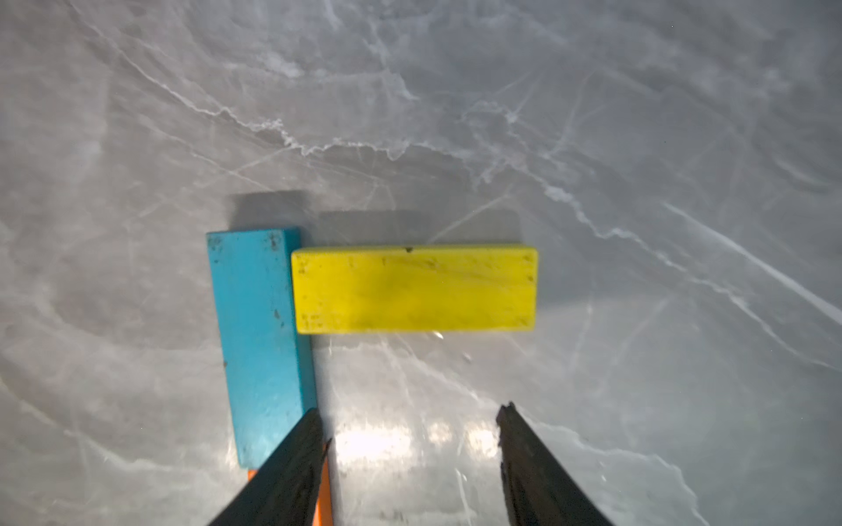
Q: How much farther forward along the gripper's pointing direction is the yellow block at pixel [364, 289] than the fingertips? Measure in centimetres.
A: 3.0cm
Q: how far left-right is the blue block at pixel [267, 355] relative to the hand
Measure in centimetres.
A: 5.6cm left
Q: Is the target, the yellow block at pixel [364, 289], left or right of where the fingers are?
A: left
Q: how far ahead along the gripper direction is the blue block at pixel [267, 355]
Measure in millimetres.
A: 22mm
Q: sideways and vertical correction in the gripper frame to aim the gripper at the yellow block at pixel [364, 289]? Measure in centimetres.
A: 1.9cm left, 2.9cm up
